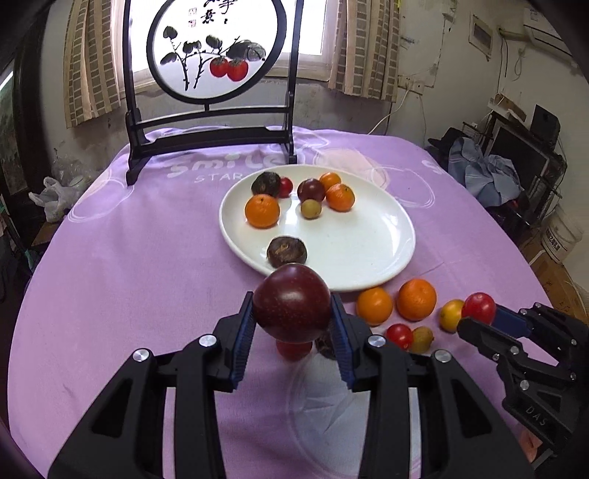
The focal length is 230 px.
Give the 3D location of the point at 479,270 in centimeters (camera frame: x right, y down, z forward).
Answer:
(30.0, 4.5, 26.7)

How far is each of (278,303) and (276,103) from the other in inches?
42.91

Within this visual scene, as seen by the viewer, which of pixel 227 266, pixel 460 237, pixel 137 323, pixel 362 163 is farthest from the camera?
pixel 362 163

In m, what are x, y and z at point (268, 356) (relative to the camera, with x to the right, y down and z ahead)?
(-0.020, 0.102, 0.185)

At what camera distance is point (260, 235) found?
0.927 ft

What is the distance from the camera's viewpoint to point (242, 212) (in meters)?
0.303

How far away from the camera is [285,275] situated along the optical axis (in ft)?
0.344

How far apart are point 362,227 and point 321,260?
0.092 meters

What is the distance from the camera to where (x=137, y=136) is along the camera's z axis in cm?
37.1

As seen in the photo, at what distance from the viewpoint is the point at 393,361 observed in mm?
65

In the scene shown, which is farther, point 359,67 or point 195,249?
point 359,67

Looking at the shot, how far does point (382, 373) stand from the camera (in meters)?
0.061

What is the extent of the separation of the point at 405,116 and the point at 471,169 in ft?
1.563

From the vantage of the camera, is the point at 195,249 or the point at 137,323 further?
the point at 195,249

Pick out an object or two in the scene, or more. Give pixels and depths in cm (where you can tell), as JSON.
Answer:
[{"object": "small tomato", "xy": [399, 335], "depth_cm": 17.9}, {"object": "black-framed round painted screen", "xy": [214, 48]}, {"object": "white plate", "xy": [368, 251], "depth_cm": 27.7}, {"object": "purple cloth", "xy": [129, 258], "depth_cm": 23.8}, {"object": "dark red plum", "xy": [293, 302], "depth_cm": 9.5}]

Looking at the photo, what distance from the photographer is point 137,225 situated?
0.280 m

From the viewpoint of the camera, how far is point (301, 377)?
0.173 metres

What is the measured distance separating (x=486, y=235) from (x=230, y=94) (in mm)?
572
